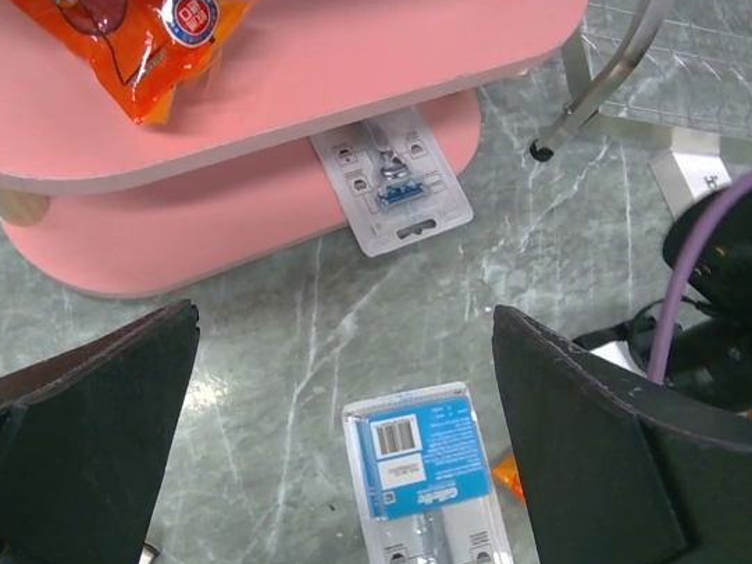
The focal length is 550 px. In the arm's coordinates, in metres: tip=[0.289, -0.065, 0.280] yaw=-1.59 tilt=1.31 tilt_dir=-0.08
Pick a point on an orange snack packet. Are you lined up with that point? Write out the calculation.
Orange snack packet: pixel (149, 32)
Going straight down, the gripper lands at: (270, 424)
Gap right in the image ≈ -0.076 m
Gap up in the image ≈ 0.121 m
Image right, in the arm's axes = (cos(yaw), sin(yaw)) = (cos(-1.59), sin(-1.59)) = (-0.019, -1.000)
Image up, in the arm's axes = (-sin(yaw), cos(yaw)) = (1.000, -0.019)
Move = gap right × image right + gap up × image up = -0.076 × (-0.019, -1.000) + 0.121 × (1.000, -0.019) = (0.122, 0.074) m
New position = tip + move = (0.289, -0.065) + (0.122, 0.074) = (0.411, 0.009) m
Length of the move = √(0.122² + 0.074²) = 0.143 m
Lined up (within 0.02 m)? 0.143 ≥ 0.02, so no
